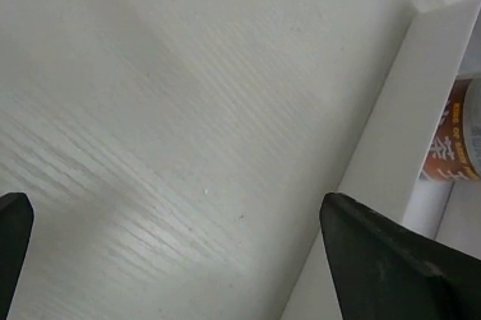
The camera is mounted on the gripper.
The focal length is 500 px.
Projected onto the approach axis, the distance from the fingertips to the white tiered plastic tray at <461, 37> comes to 130 millimeters.
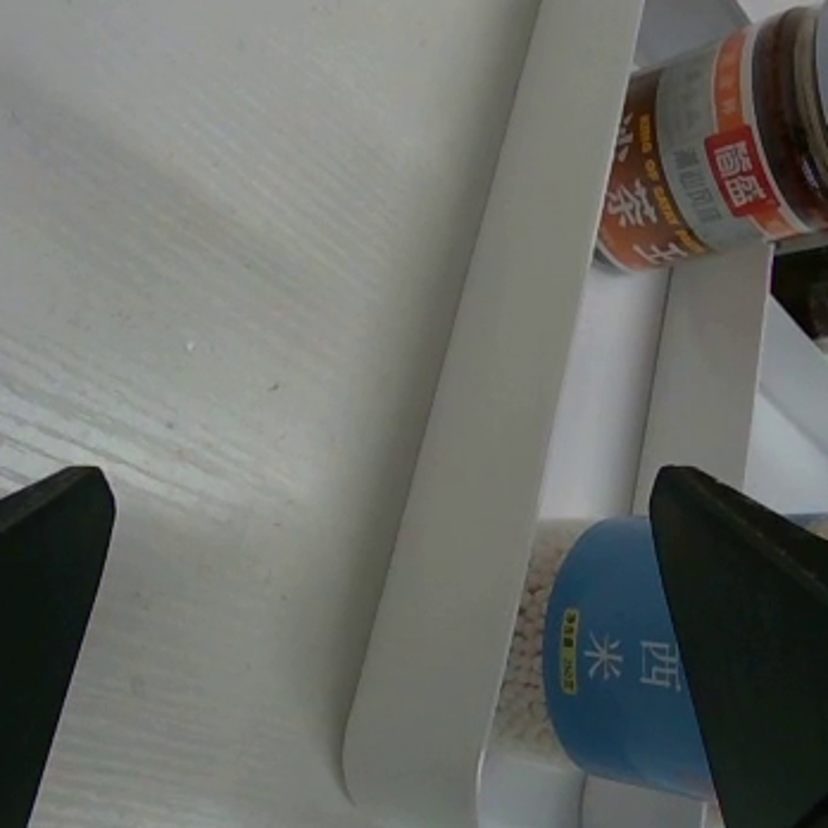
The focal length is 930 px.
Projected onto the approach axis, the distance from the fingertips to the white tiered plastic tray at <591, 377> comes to 105 millimeters.
